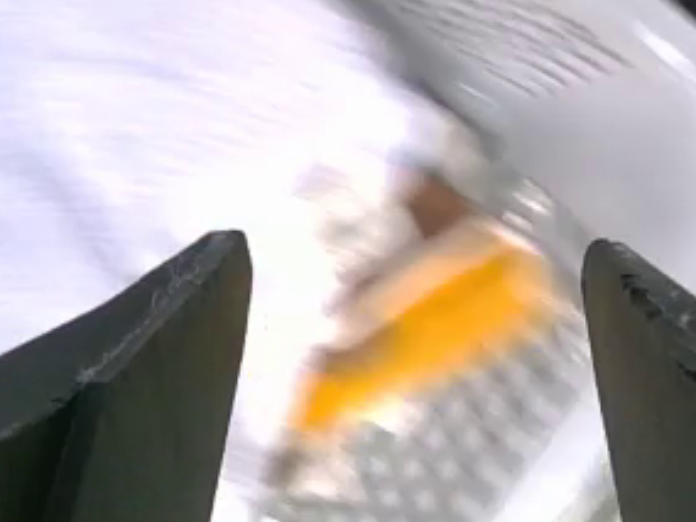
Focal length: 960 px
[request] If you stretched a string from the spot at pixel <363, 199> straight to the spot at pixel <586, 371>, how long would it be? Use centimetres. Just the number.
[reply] 8.0
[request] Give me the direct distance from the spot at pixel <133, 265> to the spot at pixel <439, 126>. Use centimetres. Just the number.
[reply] 8.9
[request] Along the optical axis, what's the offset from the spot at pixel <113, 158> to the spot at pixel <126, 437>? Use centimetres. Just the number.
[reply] -14.9
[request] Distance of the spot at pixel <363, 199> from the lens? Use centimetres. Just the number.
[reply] 26.6
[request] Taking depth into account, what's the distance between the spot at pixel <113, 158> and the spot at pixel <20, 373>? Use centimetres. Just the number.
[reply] 16.2
